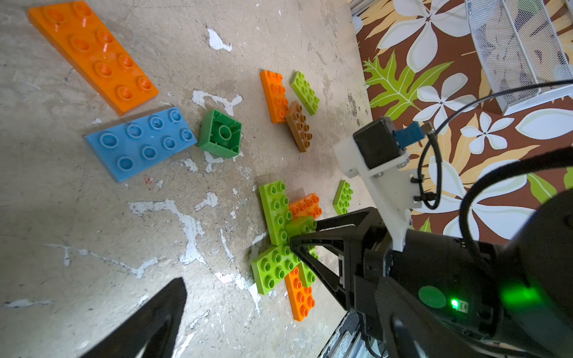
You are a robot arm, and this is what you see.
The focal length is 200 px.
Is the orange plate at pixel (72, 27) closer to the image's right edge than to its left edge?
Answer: no
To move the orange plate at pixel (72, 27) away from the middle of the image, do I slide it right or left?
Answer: left
